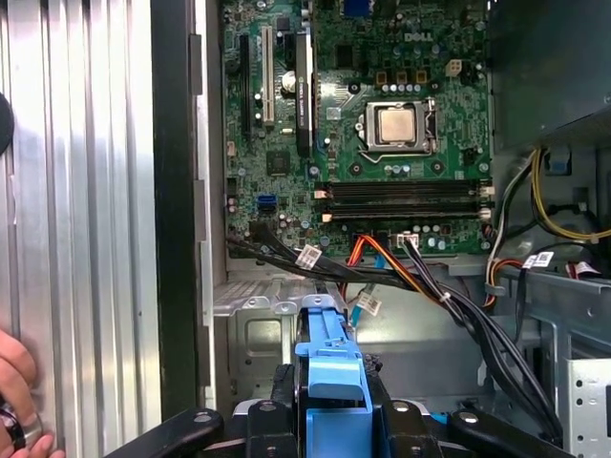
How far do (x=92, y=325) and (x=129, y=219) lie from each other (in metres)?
0.109

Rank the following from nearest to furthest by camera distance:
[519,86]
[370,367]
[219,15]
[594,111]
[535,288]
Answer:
[370,367] → [594,111] → [535,288] → [519,86] → [219,15]

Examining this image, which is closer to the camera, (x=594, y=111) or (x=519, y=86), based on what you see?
(x=594, y=111)

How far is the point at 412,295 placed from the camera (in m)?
0.364

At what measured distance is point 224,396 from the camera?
1.053 feet

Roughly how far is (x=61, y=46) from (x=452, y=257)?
42.6 cm

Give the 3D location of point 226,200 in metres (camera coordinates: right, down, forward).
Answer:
(-0.071, -0.029, 0.339)

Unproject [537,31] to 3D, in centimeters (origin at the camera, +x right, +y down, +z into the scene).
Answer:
(17.8, -15.5, 28.5)

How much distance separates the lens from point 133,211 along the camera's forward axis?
0.362 metres

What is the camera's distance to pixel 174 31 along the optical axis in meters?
0.190

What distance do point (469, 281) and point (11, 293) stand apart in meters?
0.440

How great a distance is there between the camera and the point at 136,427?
1.190 ft

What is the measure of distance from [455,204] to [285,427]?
0.291m

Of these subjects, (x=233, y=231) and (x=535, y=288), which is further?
(x=233, y=231)

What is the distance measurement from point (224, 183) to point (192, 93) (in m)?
0.151

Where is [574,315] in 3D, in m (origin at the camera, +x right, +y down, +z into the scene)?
(0.175, 0.053, 0.242)

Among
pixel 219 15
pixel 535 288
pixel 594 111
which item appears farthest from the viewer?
pixel 219 15

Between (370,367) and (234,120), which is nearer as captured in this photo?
(370,367)

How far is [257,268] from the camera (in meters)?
0.352

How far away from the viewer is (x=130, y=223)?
0.362m

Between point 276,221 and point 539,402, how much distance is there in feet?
0.777

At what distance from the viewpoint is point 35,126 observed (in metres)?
0.361

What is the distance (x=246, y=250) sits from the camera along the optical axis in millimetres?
304
